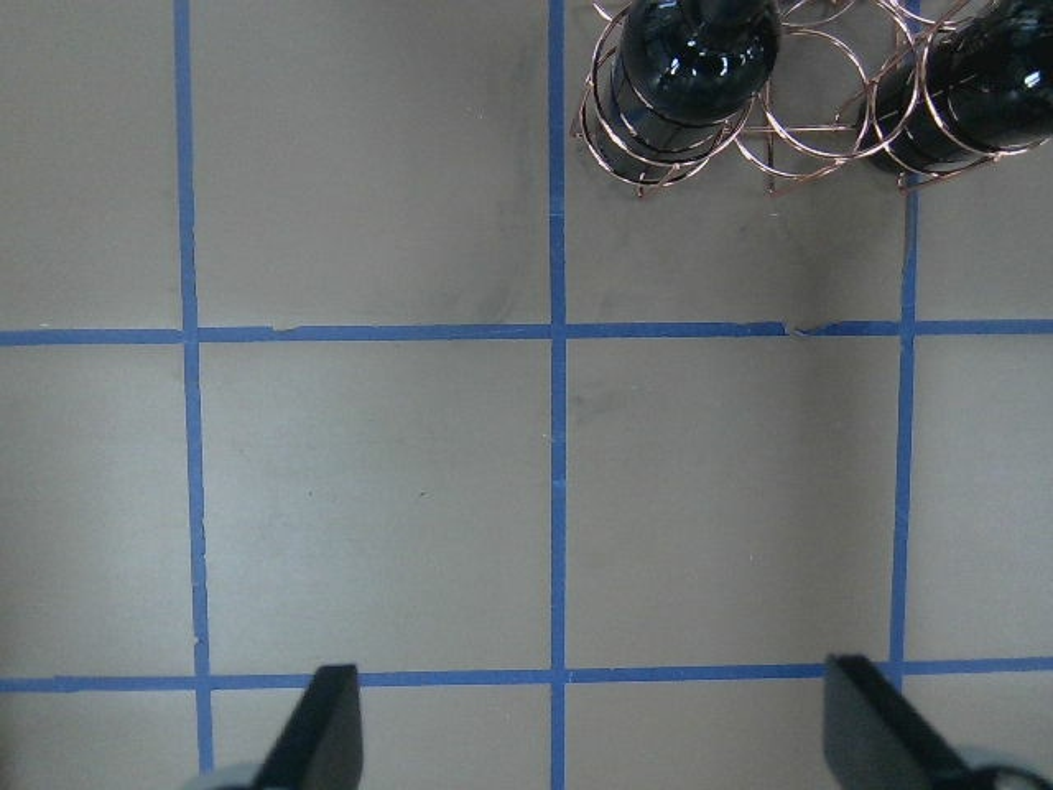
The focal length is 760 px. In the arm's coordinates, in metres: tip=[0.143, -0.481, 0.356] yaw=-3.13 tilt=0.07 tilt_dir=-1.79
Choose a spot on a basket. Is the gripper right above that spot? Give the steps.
Basket: at (792, 142)
Where the gripper would land: (541, 468)
Offset right in the picture ≈ 0.155 m
Offset up in the picture ≈ 0.204 m
Picture right, in the arm's axes = (cos(yaw), sin(yaw)) = (cos(-3.13), sin(-3.13)) = (-1.000, -0.012)
Picture up, in the arm's axes = (-sin(yaw), cos(yaw)) = (0.012, -1.000)
Move = offset right * picture right + offset up * picture up = 0.155 * (-1.000, -0.012) + 0.204 * (0.012, -1.000) = (-0.153, -0.206) m
New position = tip + move = (0.143, -0.481) + (-0.153, -0.206) = (-0.010, -0.687) m
Length of the move = sqrt((-0.153)^2 + (-0.206)^2) = 0.257 m
Lined up (within 0.02 m)? 0.257 >= 0.02, so no
